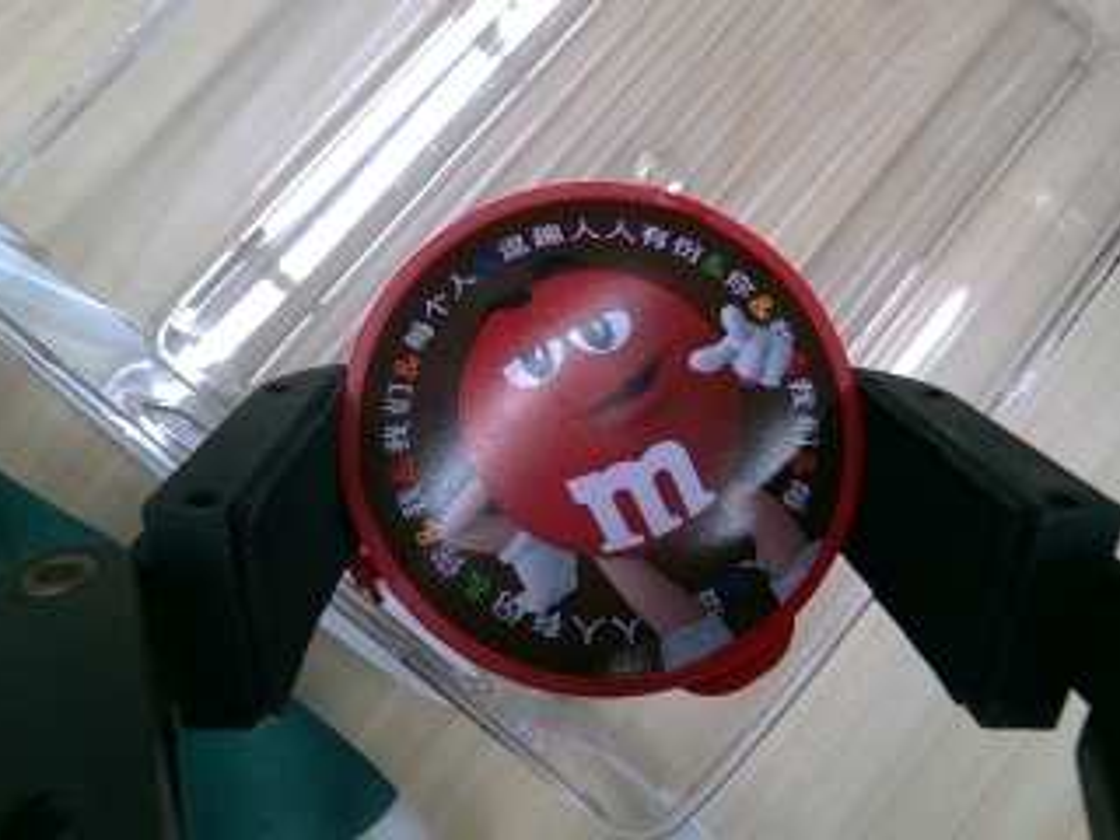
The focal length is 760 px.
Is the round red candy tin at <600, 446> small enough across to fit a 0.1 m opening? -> Yep.
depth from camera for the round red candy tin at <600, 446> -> 90 mm.
